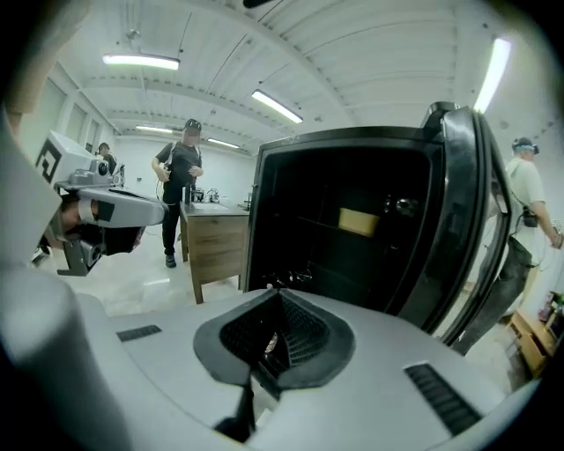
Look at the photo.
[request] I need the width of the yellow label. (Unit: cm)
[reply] 5.5 cm
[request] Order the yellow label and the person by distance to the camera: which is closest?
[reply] The yellow label
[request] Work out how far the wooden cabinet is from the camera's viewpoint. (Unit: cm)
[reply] 89.9 cm
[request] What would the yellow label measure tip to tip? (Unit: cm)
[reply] 9.3 cm
